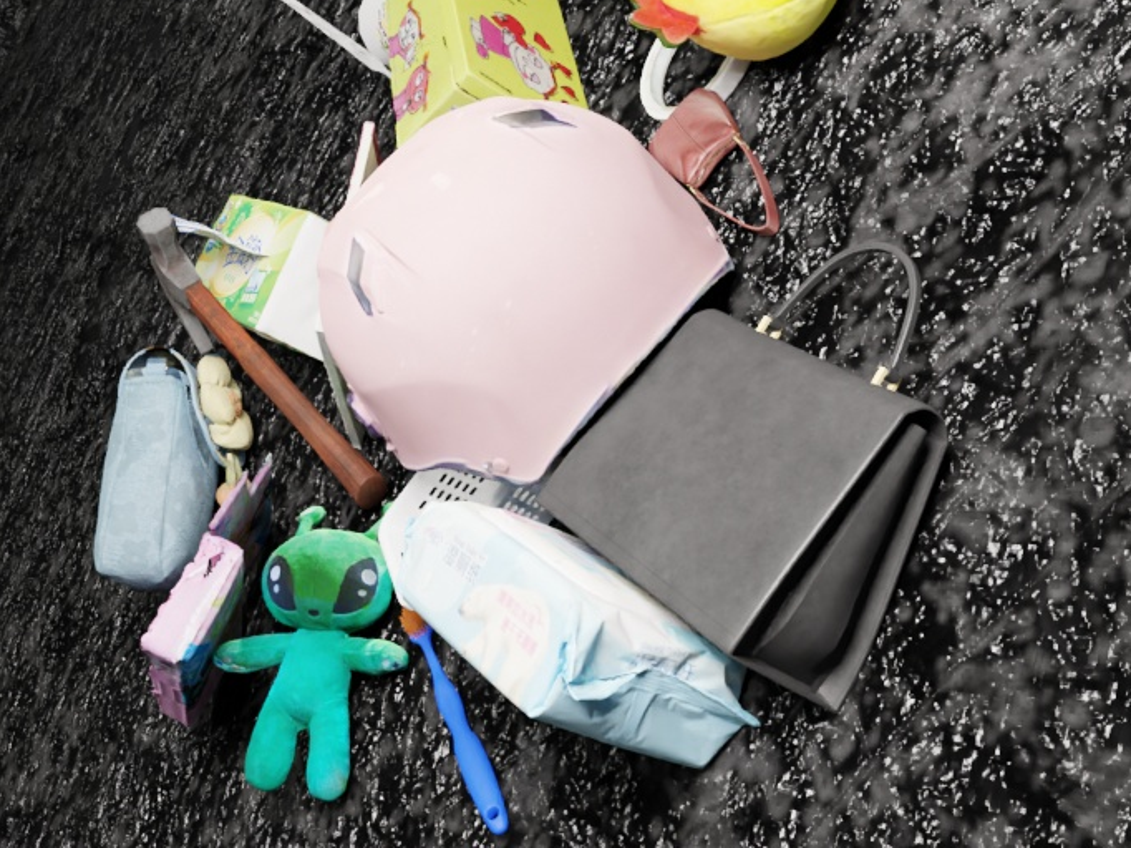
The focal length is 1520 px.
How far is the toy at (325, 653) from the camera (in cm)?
97.0
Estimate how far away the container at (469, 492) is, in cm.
90.1
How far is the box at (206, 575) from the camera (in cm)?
103.4
